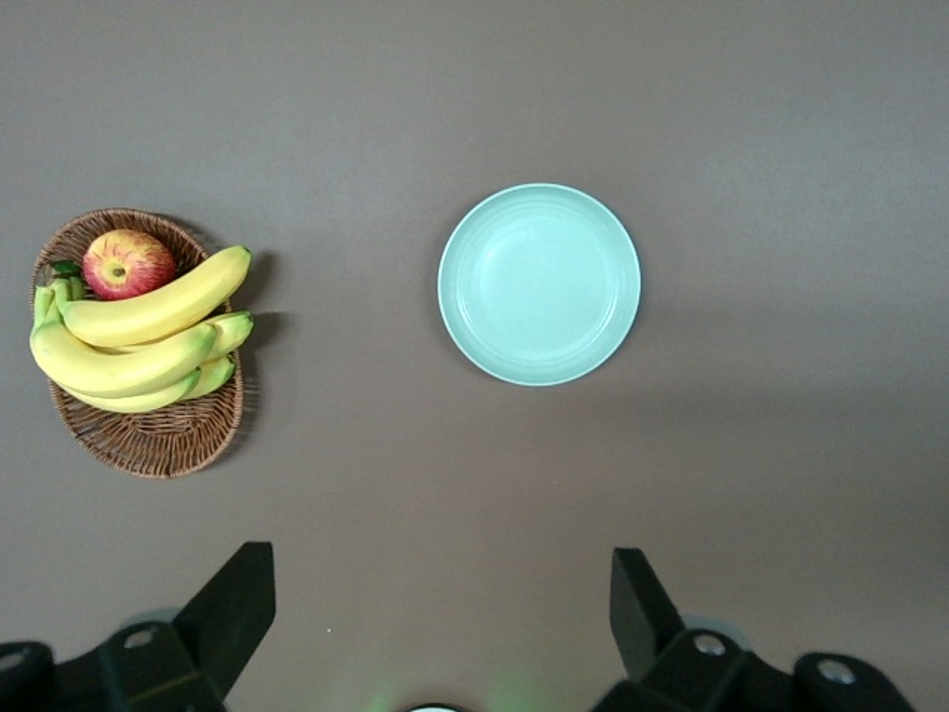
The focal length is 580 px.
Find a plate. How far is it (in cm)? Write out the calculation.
Location: (539, 270)
Edges: (438, 284), (639, 284)
Span in pixels = 639 - 438 = 201 px
Actual span ≈ 19.9 cm
Distance = focal length * actual span / span in pixels = 580 * 19.9 / 201 = 57.4 cm
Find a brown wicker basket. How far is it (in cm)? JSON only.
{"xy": [172, 441], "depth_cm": 62.5}
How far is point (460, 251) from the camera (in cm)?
57.6
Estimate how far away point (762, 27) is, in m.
0.535
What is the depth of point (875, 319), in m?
0.588
